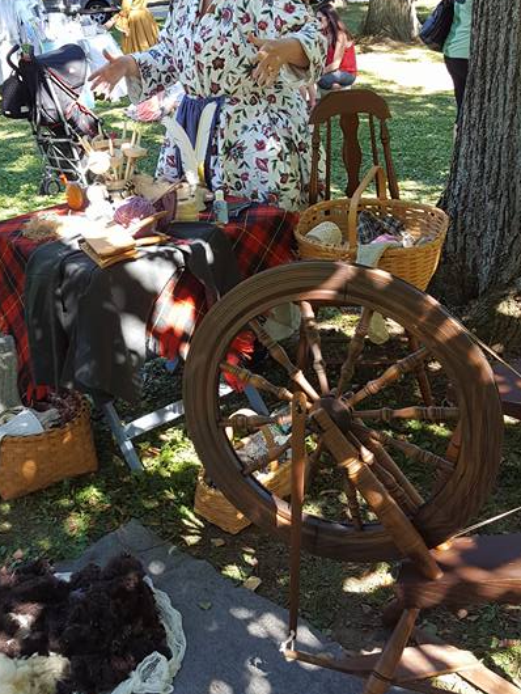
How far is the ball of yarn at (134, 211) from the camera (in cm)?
288.7
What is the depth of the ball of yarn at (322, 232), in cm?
286.7
